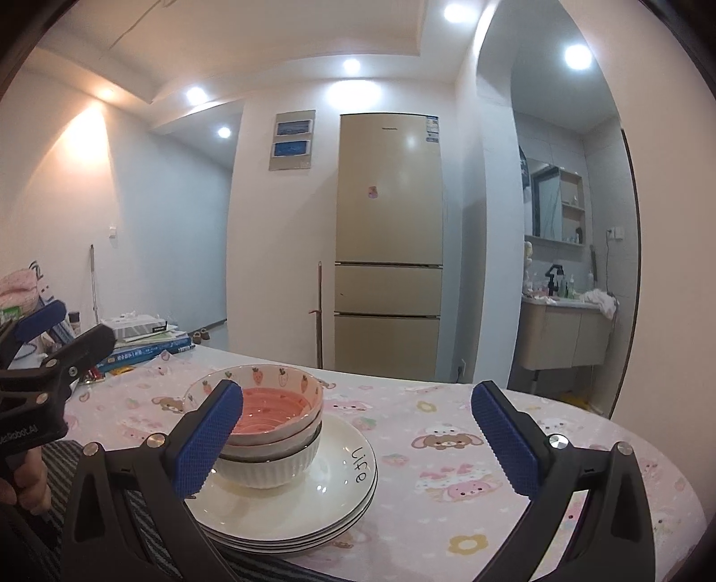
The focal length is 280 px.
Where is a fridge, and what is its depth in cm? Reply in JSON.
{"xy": [389, 221], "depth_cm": 126.1}
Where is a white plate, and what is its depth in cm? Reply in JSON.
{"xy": [339, 477], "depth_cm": 22.7}
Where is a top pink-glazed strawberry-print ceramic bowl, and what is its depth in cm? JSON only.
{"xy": [282, 396], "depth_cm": 25.8}
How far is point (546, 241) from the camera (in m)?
1.63
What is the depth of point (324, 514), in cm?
18.1
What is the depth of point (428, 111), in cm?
162.3
